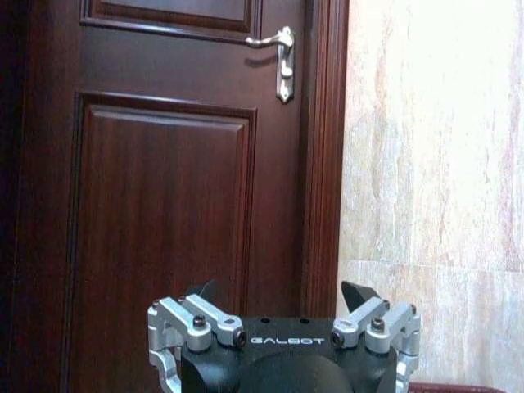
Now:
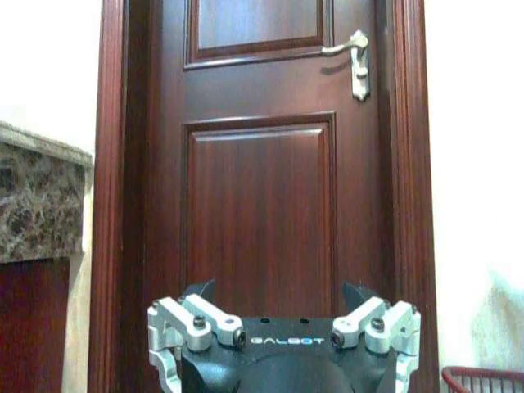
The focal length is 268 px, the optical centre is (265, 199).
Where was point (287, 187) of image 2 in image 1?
[201, 183]
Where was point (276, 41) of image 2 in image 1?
[198, 16]
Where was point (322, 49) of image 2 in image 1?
[248, 38]
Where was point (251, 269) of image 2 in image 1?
[155, 270]
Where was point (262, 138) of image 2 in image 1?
[175, 125]
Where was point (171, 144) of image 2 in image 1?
[60, 113]
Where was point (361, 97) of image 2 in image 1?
[284, 99]
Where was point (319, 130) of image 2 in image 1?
[239, 126]
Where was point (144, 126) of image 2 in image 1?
[19, 84]
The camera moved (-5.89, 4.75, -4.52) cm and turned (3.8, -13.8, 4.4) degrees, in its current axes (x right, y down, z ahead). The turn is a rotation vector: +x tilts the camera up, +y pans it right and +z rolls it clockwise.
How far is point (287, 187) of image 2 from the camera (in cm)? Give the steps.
In image 1: (201, 183)
Lens distortion: small
Without the rotation = (201, 183) rotated by (-3.8, 13.8, -4.4) degrees = (266, 203)
Shift in x = 266 - 287 = -21 px
Pixels from centre = 266 - 265 = 1 px
Depth = (focal length × move right - pixels from centre × move ahead) / shift = (268 × (-5.89) - 1 × (-4.52)) / (-21) = (-1578.52 - (-4.52)) / (-21) = -1574 / (-21) = 75.0 cm
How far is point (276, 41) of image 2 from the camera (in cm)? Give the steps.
In image 1: (198, 16)
Lens distortion: small, but non-square pixels can throw off triangulation
Depth by eye ≈ 79.9 cm
